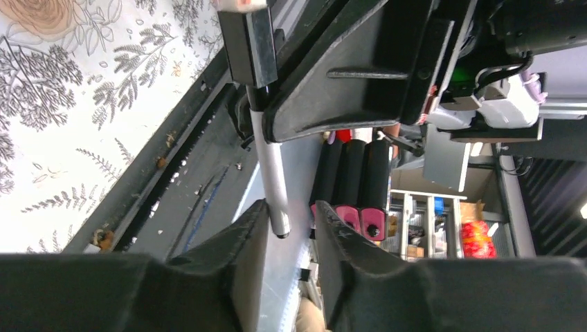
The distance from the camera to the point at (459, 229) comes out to 3.80 m.
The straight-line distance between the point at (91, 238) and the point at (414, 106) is 0.23 m.
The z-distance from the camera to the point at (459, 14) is 0.14 m.
